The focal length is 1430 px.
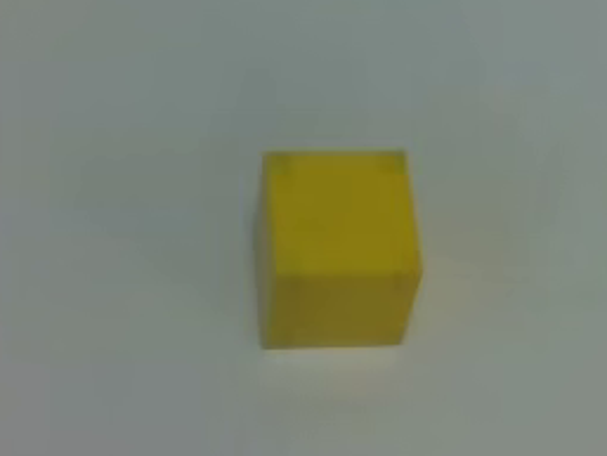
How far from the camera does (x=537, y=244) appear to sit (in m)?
0.423

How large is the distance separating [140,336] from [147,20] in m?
0.115

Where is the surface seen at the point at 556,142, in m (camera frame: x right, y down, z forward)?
(0.079, -0.026, 0.445)

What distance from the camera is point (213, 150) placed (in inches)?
17.05

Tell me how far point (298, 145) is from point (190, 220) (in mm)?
43

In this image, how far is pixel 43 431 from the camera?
37.9 cm

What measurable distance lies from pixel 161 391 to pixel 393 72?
0.133 meters

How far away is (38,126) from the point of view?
0.433m

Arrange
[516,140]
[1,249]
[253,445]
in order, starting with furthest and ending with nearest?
[516,140]
[1,249]
[253,445]

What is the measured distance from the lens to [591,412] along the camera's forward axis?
15.51 inches

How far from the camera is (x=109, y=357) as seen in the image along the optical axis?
0.393m

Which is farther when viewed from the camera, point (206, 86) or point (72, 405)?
point (206, 86)

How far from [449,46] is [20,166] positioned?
0.467 ft

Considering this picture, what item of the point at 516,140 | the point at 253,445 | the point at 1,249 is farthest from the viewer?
the point at 516,140

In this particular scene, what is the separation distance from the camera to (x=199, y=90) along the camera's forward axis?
1.460 feet

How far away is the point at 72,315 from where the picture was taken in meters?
0.398

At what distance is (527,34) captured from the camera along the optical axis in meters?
0.468

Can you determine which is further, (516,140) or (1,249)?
(516,140)

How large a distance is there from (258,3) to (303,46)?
0.023 m

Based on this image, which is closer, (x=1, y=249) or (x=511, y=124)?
(x=1, y=249)

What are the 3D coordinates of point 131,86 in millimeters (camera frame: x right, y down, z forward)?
(-53, -44, 444)

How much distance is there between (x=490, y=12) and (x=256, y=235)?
124 mm

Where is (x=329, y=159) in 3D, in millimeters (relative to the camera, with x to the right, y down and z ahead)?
(7, -18, 380)
